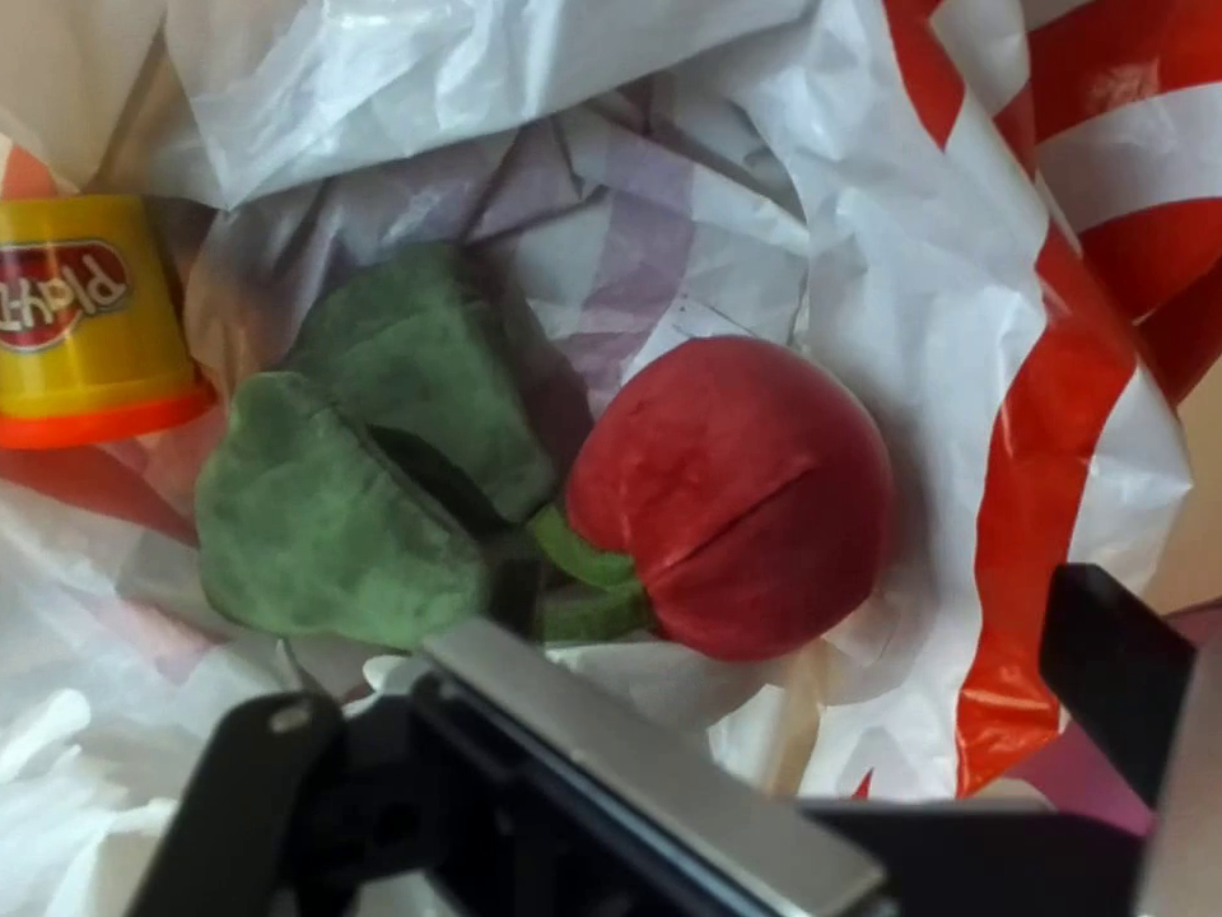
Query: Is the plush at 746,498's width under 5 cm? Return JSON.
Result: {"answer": false}
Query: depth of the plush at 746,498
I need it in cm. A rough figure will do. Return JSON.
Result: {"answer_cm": 21}
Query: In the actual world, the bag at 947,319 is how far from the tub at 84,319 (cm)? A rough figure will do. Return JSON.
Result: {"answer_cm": 20}
